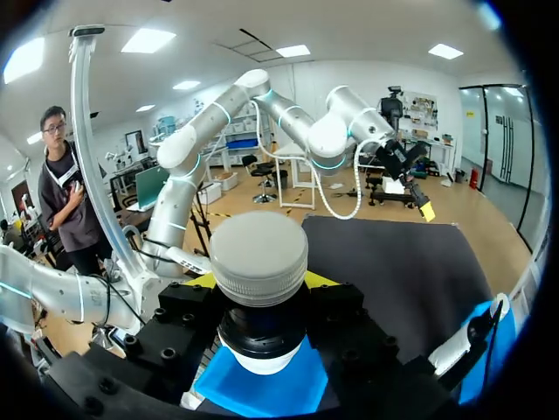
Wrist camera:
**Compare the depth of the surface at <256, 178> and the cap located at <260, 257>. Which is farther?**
surface at <256, 178>

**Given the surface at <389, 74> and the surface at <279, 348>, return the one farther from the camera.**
surface at <389, 74>

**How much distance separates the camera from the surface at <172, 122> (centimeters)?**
465

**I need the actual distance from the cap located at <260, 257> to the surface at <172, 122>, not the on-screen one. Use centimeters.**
600

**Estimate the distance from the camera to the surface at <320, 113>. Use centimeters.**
364

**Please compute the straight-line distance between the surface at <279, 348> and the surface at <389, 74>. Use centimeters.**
465

